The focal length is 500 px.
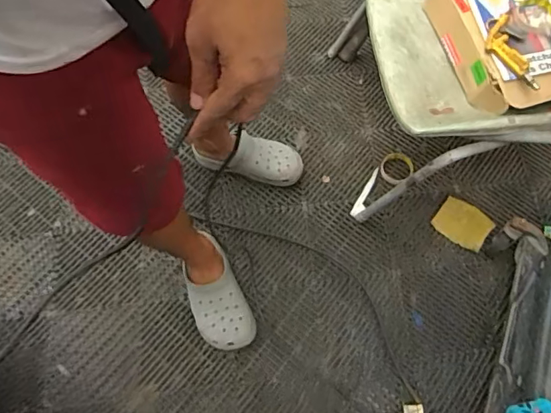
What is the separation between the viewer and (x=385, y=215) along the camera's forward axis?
1242 millimetres

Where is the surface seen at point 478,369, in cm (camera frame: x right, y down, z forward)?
(45.4, 36.5, 108.6)

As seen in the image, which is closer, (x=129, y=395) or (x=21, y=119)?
(x=21, y=119)

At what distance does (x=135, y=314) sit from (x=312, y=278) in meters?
0.414

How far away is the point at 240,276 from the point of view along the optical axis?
120.0 centimetres

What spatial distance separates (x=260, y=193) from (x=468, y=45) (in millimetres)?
609

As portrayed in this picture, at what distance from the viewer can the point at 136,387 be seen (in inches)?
44.48

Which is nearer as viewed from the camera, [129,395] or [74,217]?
[129,395]

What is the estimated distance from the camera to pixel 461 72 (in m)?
0.997

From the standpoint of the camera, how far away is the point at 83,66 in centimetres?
54.3

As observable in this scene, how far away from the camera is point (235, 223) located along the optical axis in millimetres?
1267

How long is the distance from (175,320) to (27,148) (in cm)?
66.8

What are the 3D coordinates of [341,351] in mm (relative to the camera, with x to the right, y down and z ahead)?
(154, 329, 1140)

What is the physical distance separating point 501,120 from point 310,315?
23.72 inches

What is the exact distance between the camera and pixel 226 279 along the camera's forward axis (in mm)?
1156

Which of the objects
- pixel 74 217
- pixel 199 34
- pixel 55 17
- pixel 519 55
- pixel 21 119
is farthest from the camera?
pixel 74 217

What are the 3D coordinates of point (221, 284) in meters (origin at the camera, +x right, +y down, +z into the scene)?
(-0.117, 0.176, 1.152)

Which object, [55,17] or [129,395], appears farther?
[129,395]

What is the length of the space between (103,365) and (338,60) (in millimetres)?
991

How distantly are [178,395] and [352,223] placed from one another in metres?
0.553

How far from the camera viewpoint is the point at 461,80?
99.7 centimetres

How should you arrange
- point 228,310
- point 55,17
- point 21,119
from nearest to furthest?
point 55,17
point 21,119
point 228,310

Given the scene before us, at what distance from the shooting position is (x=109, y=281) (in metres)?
1.221
